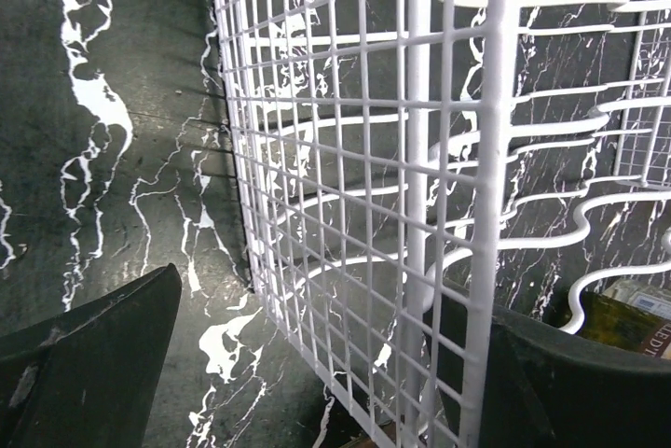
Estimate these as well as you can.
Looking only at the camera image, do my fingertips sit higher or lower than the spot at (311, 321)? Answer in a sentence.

In the camera image, the fingertips appear higher than the spot at (311, 321).

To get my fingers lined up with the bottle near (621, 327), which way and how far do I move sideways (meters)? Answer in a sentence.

The left-right offset of the bottle near (621, 327) with respect to the end effector is 0.283 m right.

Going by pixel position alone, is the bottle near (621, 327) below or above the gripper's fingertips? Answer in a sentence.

The bottle near (621, 327) appears below the gripper's fingertips in the image.

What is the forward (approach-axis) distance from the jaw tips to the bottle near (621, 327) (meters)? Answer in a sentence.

The fingertips would come level with the bottle near (621, 327) after a forward move of 0.075 m.

